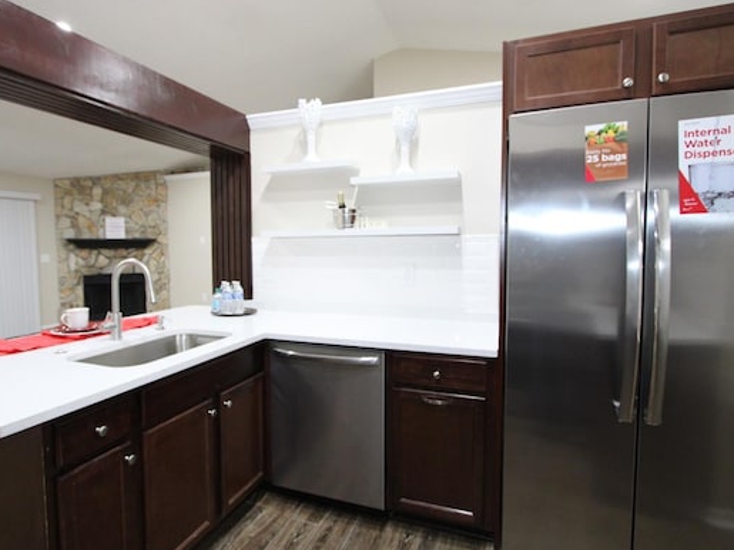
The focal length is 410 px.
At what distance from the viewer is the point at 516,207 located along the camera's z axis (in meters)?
1.64

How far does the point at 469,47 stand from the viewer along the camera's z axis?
416 cm

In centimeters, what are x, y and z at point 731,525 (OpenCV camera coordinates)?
(124, 86, 150)

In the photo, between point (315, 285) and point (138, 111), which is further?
point (315, 285)

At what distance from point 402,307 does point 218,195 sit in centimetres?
160

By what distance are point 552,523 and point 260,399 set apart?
4.58 feet

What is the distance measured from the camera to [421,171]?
2.49 metres

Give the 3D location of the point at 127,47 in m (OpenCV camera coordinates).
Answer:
(-1.92, -1.82, 3.12)

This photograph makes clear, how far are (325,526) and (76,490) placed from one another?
1.22 meters

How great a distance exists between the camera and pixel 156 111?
6.80ft

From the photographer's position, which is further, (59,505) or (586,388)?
(586,388)

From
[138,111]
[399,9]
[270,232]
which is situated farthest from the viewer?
[399,9]

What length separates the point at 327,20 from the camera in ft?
11.5

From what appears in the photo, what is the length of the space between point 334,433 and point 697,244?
5.43 ft

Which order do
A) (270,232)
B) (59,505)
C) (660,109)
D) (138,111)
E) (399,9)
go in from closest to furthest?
(59,505), (660,109), (138,111), (270,232), (399,9)

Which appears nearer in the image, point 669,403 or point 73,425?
point 73,425

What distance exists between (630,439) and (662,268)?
635 millimetres

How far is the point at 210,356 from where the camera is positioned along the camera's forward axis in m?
1.68

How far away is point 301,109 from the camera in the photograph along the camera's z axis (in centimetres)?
264

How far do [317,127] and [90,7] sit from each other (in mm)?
1734

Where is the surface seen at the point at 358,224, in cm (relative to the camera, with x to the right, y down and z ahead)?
(-7, -33, 263)

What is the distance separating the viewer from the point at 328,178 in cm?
277

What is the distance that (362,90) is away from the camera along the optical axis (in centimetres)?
534
